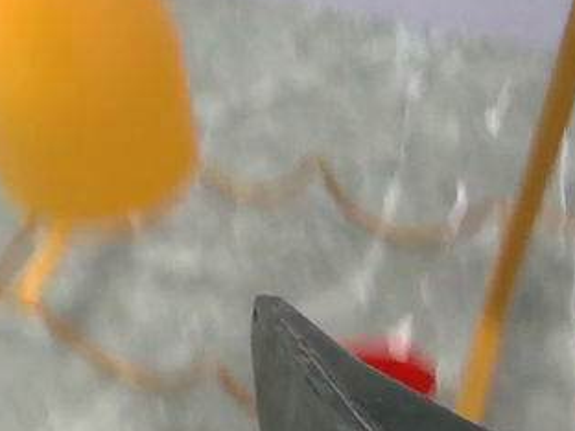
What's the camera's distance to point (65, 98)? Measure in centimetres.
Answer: Somewhere near 24.4 cm.
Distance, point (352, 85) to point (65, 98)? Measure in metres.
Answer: They're about 0.384 m apart.
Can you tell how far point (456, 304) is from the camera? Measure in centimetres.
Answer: The depth is 47.8 cm.
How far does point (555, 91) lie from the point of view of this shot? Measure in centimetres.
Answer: Roughly 30.0 cm from the viewpoint.
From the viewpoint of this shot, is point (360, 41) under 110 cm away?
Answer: Yes.
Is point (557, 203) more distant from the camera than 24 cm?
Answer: Yes.
